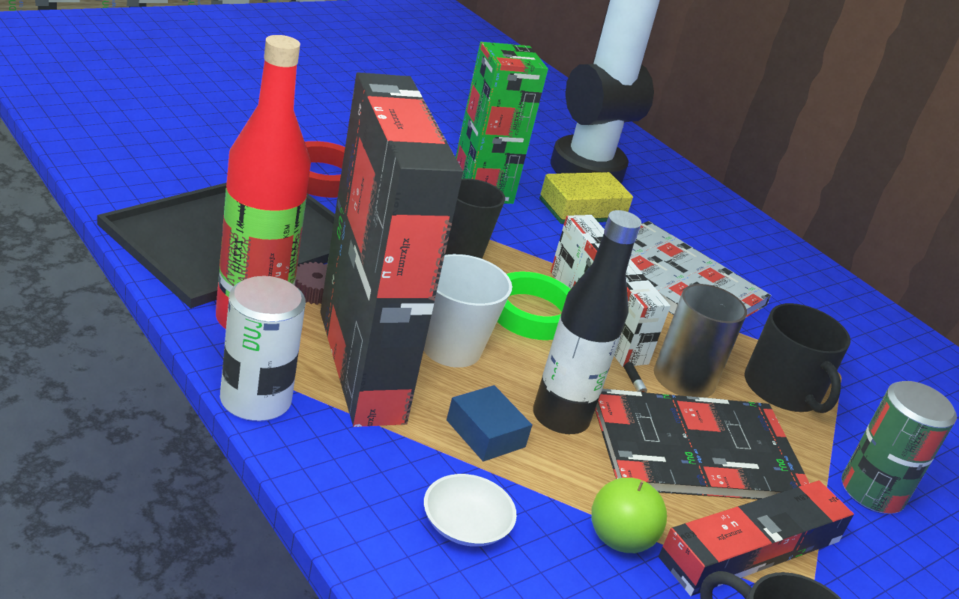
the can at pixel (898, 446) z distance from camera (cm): 101.4
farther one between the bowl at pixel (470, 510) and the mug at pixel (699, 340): mug
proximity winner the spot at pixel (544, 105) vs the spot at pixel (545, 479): spot at pixel (545, 479)
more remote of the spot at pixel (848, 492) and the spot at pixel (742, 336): spot at pixel (742, 336)
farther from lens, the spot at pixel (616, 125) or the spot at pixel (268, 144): spot at pixel (616, 125)
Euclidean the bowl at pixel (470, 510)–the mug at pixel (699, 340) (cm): 32.4
